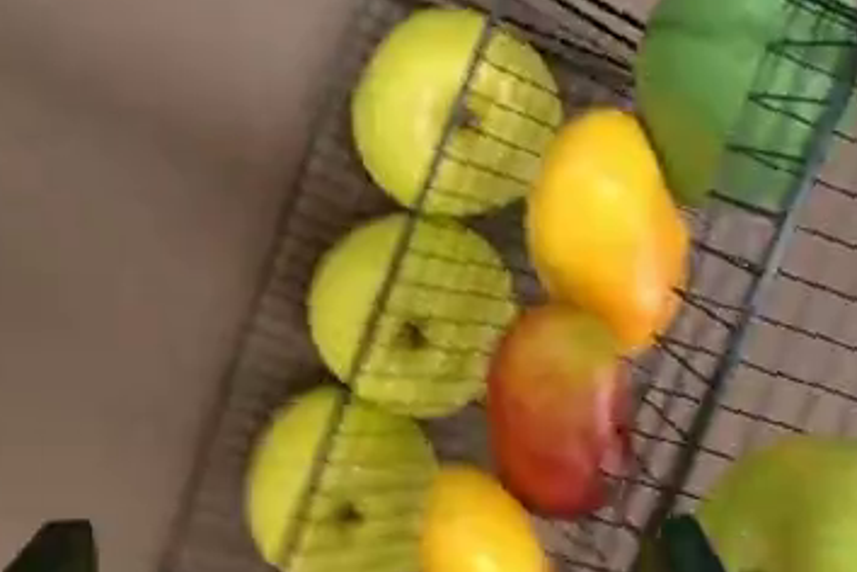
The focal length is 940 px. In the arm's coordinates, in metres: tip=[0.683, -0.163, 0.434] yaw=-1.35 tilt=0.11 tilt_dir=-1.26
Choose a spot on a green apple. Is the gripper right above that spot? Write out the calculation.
Green apple: at (495, 129)
Going straight down, the gripper lands at: (341, 211)
Offset right in the image ≈ 0.077 m
Offset up in the image ≈ 0.052 m
Image right, in the arm's axes = (cos(yaw), sin(yaw)) = (cos(-1.35), sin(-1.35)) = (0.219, -0.976)
Image up, in the arm's axes = (-sin(yaw), cos(yaw)) = (0.976, 0.219)
Move = offset right × image right + offset up × image up = 0.077 × (0.219, -0.976) + 0.052 × (0.976, 0.219) = (0.068, -0.064) m
New position = tip + move = (0.683, -0.163) + (0.068, -0.064) = (0.751, -0.227) m
Distance to move = √(0.068² + (-0.064)²) = 0.093 m
Lined up (within 0.02 m)? 0.093 ≥ 0.02, so no
